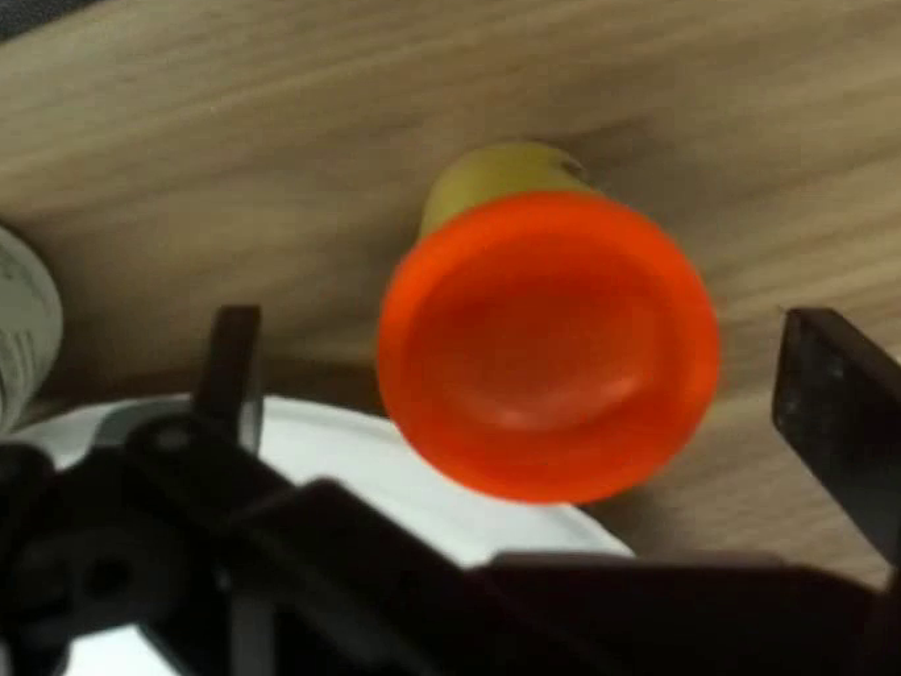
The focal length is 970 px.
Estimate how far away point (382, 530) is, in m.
0.09
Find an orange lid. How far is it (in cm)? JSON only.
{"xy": [551, 322], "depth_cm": 14.7}
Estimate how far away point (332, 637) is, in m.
0.08
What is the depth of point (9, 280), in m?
0.19
